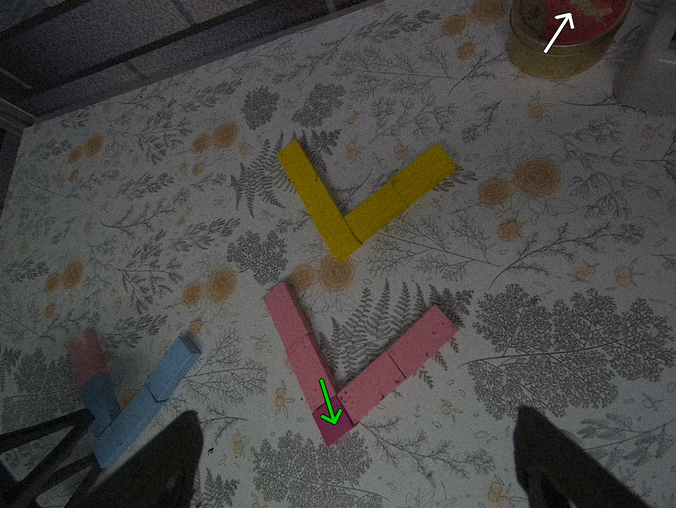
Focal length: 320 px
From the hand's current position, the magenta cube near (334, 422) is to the left.
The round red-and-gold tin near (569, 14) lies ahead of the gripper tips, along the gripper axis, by 29.5 cm.
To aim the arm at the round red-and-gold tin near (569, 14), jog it 19.8 cm to the right and 13.6 cm up.
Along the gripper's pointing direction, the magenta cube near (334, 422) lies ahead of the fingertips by 13.1 cm.
